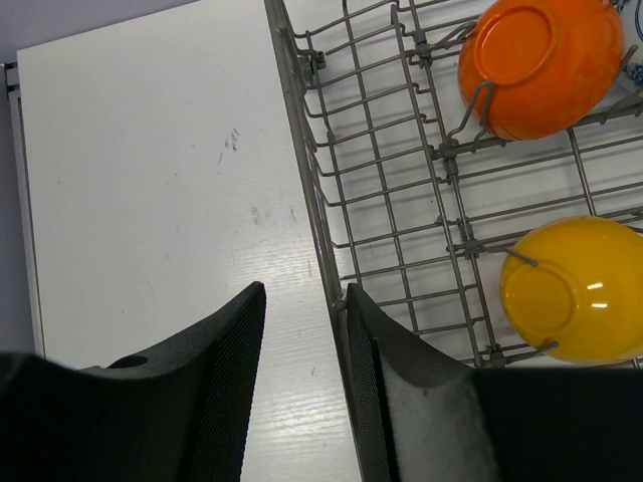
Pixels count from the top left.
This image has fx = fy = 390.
**So how far away from us is the spot at pixel (432, 369) in this picture? Measure in millimetres. Roughly is fine.**
71 millimetres.

**Say the depth of the spot at pixel (146, 89). Measure in millimetres. Roughly is fine.**
439 millimetres.

**Compared to the spot at pixel (390, 144), how much farther from the lens is the spot at pixel (74, 84)? Measure in millimetres. Roughly is fine.**
62 millimetres.

**What depth would a depth sensor at the camera report for the spot at pixel (486, 231)? Measure in millimetres. Roughly is fine.**
374 millimetres.

